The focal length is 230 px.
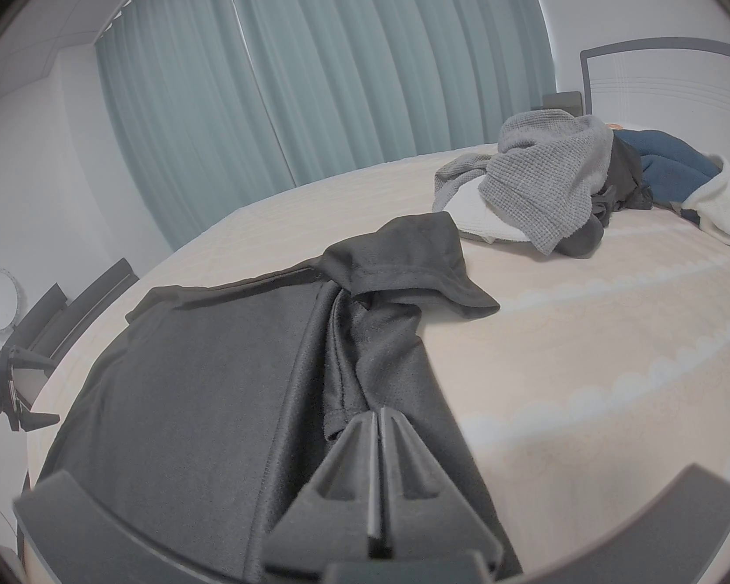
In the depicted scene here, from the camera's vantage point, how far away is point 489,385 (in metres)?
0.097

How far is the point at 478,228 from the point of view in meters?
0.183

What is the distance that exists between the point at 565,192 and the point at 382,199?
31.6 centimetres

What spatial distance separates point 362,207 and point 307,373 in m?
0.336

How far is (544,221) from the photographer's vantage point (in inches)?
5.31

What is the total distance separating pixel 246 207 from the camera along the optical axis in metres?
1.129

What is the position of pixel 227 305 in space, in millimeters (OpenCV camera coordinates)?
(-150, 15, 226)

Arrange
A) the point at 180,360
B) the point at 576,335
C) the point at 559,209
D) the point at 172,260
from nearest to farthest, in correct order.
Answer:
the point at 576,335, the point at 559,209, the point at 180,360, the point at 172,260

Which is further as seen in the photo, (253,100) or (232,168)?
(232,168)

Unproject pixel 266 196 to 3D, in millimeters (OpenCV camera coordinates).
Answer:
(-694, -673, 1459)

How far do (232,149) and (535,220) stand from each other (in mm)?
1786

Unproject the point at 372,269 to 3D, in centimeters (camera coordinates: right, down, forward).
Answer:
(0.4, -1.3, 12.8)

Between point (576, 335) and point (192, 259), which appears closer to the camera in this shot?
point (576, 335)

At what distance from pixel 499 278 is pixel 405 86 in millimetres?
1364

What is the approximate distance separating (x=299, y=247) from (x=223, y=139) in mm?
1596

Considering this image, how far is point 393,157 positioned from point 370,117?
0.871 feet

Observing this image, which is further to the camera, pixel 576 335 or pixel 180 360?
pixel 180 360

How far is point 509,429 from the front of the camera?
3.06 inches

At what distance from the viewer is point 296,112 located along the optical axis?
1.106 metres

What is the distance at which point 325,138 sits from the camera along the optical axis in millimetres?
1191

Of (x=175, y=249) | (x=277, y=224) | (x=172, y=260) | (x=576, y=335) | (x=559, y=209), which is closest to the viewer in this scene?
(x=576, y=335)

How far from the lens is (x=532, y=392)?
86 millimetres

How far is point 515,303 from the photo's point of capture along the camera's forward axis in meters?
0.130
